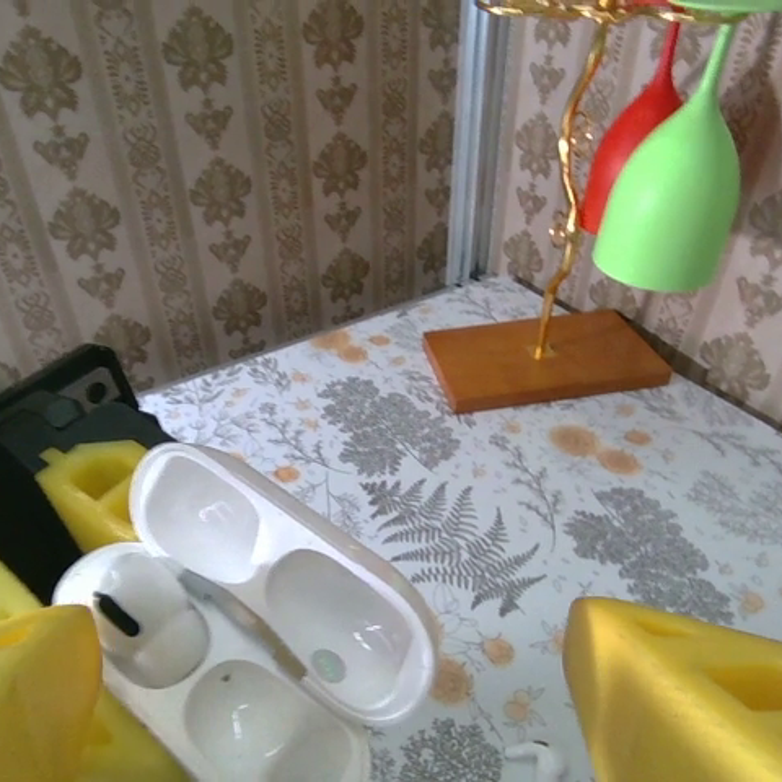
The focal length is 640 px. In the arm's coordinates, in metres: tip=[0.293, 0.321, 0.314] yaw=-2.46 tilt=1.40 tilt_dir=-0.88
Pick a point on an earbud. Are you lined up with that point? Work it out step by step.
Earbud: pixel (551, 758)
Going straight down, the gripper lands at: (335, 654)
Offset right in the image ≈ 0.109 m
Offset up in the image ≈ 0.112 m (as if seen from straight overhead; perspective puts the point's pixel below the landing spot)
Image right, in the arm's axes = (cos(yaw), sin(yaw)) = (cos(-2.46), sin(-2.46)) = (-0.777, -0.630)
Image up, in the arm's axes = (-sin(yaw), cos(yaw)) = (0.630, -0.777)
Move = offset right × image right + offset up × image up = 0.109 × (-0.777, -0.630) + 0.112 × (0.630, -0.777) = (-0.014, -0.156) m
Target = tip + move = (0.293, 0.321) + (-0.014, -0.156) = (0.279, 0.165) m
Length of the move = √((-0.014)² + (-0.156)²) = 0.157 m
Lined up (within 0.02 m)? 0.157 ≥ 0.02, so no
